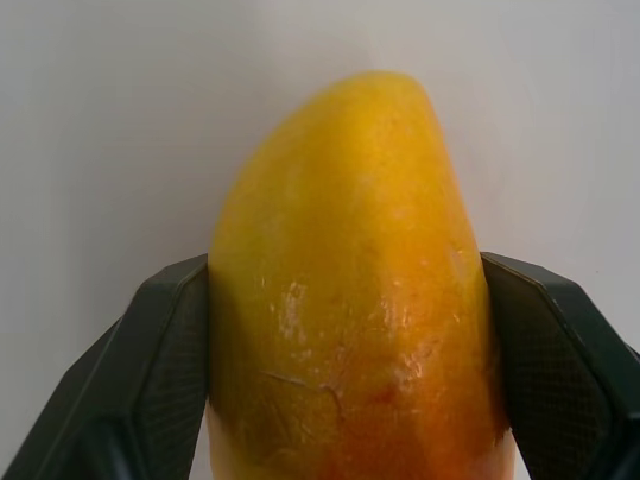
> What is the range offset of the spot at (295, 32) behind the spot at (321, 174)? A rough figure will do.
approx. 5 centimetres
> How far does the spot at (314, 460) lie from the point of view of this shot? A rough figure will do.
approx. 7 centimetres
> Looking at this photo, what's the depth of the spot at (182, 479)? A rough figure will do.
approx. 7 centimetres
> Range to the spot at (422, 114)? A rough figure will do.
approx. 8 centimetres
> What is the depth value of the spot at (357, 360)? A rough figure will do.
approx. 7 centimetres
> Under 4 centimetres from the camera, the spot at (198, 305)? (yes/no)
no
